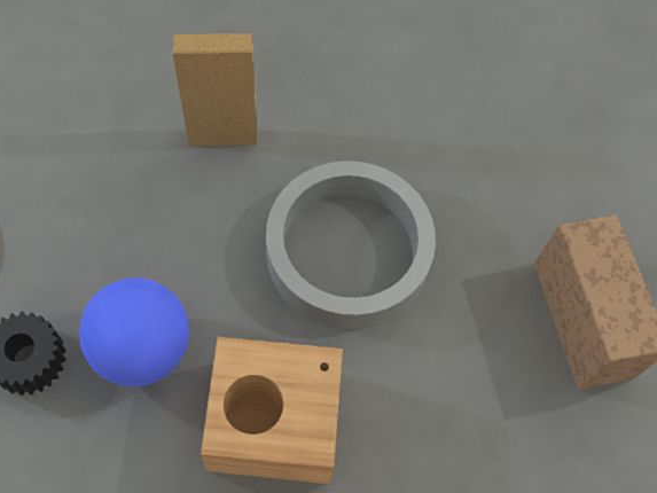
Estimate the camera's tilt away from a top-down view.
Roughly 25 deg
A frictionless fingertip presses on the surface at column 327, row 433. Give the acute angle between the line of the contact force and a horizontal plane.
Roughly 90 deg
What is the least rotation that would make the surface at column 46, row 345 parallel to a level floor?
Roughly 1 deg
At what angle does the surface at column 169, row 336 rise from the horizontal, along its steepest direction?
Roughly 53 deg
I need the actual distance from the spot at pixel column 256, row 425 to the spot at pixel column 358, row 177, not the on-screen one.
Roughly 153 mm
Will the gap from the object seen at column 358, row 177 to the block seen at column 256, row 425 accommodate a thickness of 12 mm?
Yes
